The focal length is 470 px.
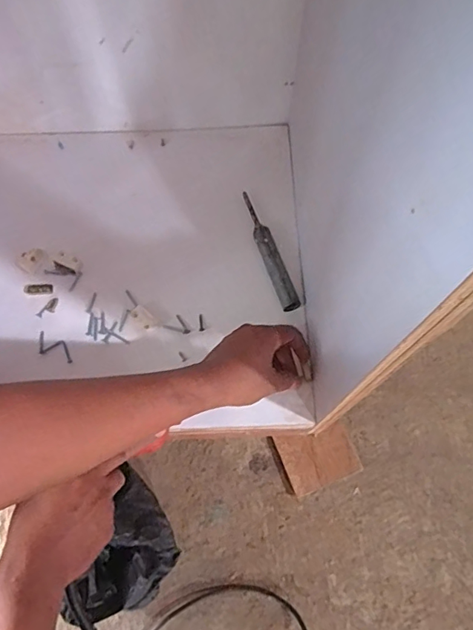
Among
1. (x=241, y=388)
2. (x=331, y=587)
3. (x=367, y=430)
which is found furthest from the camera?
(x=367, y=430)

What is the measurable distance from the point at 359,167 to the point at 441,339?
11.58 inches

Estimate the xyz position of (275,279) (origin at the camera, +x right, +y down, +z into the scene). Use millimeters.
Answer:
(52, -48, 632)

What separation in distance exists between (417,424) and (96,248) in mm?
527

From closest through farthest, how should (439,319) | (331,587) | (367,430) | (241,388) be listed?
(439,319) → (241,388) → (331,587) → (367,430)

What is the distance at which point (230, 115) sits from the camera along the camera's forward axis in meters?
0.728

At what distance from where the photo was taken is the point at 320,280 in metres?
0.652

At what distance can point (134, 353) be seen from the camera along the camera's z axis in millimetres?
612

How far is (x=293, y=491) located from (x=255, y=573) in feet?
0.377

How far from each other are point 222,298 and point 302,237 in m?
0.154

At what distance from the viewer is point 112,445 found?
0.402 meters

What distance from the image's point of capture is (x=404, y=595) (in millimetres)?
626

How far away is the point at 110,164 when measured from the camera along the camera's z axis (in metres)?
0.719

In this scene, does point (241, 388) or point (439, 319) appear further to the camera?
point (241, 388)

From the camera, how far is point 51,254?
659 millimetres

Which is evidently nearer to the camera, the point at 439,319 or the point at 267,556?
the point at 439,319

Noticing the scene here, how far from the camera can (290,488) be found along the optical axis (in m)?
0.662

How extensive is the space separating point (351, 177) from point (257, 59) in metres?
0.208

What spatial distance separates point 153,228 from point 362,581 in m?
0.557

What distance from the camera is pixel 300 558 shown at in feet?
2.081

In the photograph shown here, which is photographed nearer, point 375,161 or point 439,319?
point 439,319

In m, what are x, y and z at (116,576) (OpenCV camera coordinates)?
(-0.143, 0.312, 0.566)

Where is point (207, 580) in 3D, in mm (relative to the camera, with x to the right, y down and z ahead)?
(-38, 349, 624)
